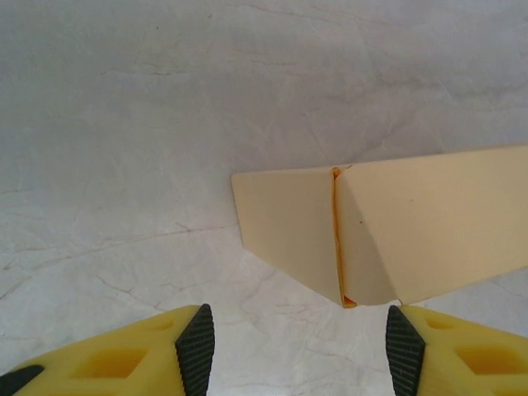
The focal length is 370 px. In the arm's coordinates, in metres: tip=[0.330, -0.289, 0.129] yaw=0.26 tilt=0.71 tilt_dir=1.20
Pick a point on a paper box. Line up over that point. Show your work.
Paper box: pixel (453, 217)
Where the gripper would land: (203, 273)
Offset right in the picture ≈ 0.047 m
Offset up in the picture ≈ 0.027 m
Picture right, in the arm's axes = (cos(yaw), sin(yaw)) = (cos(0.26), sin(0.26)) = (0.966, 0.257)
Picture up, in the arm's axes = (-sin(yaw), cos(yaw)) = (-0.257, 0.966)
Move = offset right × picture right + offset up × picture up = 0.047 × (0.966, 0.257) + 0.027 × (-0.257, 0.966) = (0.038, 0.038) m
Goal = tip + move = (0.330, -0.289) + (0.038, 0.038) = (0.368, -0.251) m
Distance to move = √(0.038² + 0.038²) = 0.054 m
Lined up before the move (within 0.02 m)? 0.054 ≥ 0.02, so no
